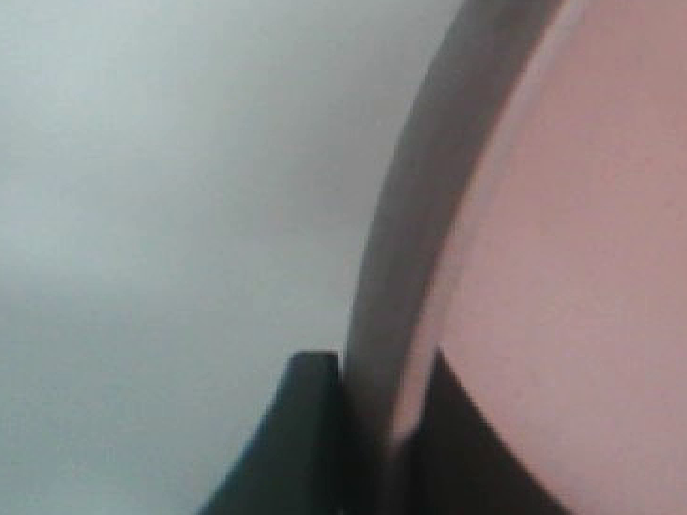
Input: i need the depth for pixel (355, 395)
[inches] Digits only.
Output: 4.0
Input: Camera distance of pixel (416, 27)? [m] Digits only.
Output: 0.204
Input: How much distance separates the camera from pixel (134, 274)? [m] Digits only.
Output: 0.199
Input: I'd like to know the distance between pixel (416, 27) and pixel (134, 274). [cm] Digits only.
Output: 8.1
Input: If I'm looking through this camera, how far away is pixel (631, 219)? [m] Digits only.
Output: 0.137
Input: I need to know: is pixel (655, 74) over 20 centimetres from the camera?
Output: no
